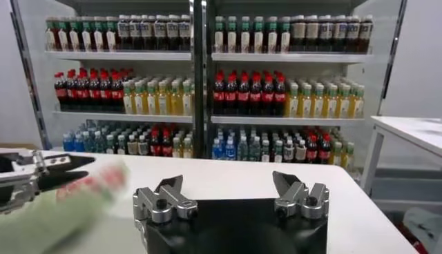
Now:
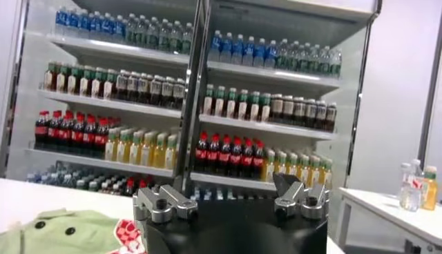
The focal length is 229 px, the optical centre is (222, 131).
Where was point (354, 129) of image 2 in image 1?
[394, 46]
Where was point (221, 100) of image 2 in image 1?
[233, 33]
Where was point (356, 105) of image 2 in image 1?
[398, 15]
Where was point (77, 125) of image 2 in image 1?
[92, 83]
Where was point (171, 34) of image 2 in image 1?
out of view
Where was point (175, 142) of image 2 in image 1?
[190, 87]
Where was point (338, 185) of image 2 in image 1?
[371, 113]
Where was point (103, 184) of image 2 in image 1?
[130, 136]
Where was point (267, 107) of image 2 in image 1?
[287, 33]
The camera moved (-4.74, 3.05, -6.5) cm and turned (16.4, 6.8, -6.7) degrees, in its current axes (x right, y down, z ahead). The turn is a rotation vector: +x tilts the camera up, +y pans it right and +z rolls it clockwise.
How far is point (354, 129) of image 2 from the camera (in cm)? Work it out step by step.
Same point in image 1: (394, 46)
Lens distortion: small
With the camera's turn undone = (394, 46) rotated by (-16.4, -6.8, 6.7) degrees = (352, 135)
Shift in y = 135 - 129 = 6 px, too small to triangulate
Estimated depth ≈ 130.6 cm
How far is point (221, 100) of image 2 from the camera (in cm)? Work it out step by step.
Same point in image 1: (233, 33)
Lens distortion: small
With the camera's turn undone = (233, 33) rotated by (-16.4, -6.8, 6.7) degrees = (213, 104)
Shift in x = 213 - 221 = -8 px, too small to triangulate
Estimated depth ≈ 142.1 cm
